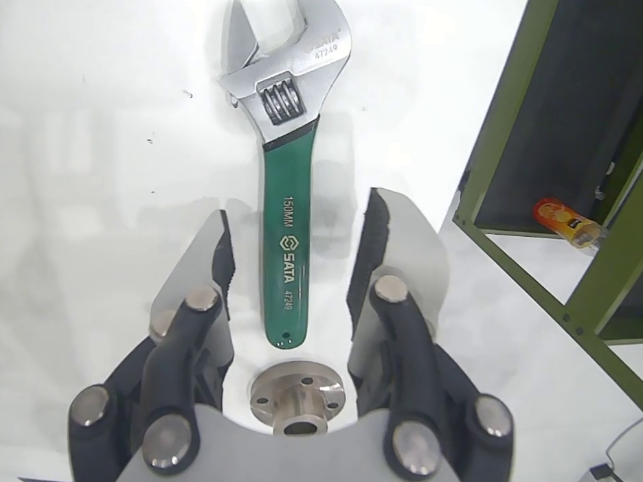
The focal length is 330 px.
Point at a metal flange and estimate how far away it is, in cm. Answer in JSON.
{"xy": [295, 397], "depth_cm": 17.4}
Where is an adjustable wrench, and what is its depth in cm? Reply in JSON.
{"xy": [284, 94], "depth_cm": 10.5}
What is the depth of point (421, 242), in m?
0.097
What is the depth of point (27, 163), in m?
0.118
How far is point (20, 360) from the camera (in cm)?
16.8
